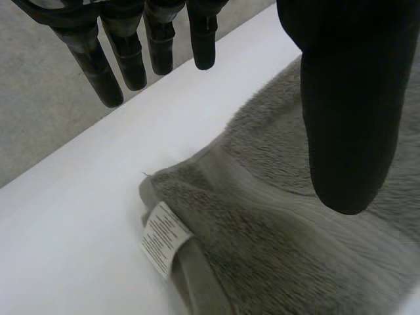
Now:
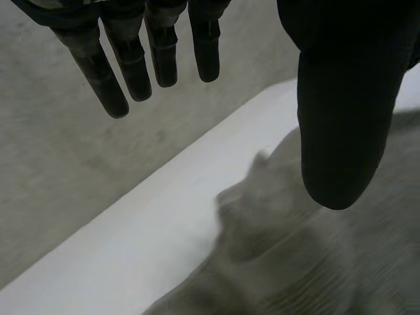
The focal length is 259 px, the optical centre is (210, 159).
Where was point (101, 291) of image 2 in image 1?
[222, 107]
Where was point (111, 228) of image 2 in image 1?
[198, 75]
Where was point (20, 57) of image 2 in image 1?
out of view
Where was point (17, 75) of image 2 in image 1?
out of view
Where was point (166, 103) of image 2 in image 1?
out of view
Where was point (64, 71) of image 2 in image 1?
out of view
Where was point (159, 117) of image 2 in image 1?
out of view
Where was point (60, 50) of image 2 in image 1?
out of view
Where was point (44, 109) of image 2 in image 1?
out of view
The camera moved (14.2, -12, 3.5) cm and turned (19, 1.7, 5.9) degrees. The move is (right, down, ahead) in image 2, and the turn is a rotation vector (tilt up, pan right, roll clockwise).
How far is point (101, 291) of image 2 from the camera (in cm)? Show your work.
In image 1: (222, 107)
Lens distortion: small
With the camera's turn undone = (222, 107) rotated by (-19, -1.7, -5.9) degrees = (213, 193)
Parallax in x = 213 - 101 = 112 px
Pixels from centre = 213 - 210 = 3 px
Depth = (focal length × move right - pixels from centre × move ahead) / parallax = (259 × 14.2 - 3 × 3.5) / 112 = (3677.8 - 10.5) / 112 = 3667.3 / 112 = 32.7 cm
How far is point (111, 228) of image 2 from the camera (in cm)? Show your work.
In image 1: (198, 75)
Lens distortion: small
With the camera's turn undone = (198, 75) rotated by (-19, -1.7, -5.9) degrees = (187, 165)
Parallax in x = 187 - 111 = 76 px
Pixels from centre = 187 - 210 = -23 px
Depth = (focal length × move right - pixels from centre × move ahead) / parallax = (259 × 14.2 - (-23) × 3.5) / 76 = (3677.8 - (-80.5)) / 76 = 3758.3 / 76 = 49.5 cm
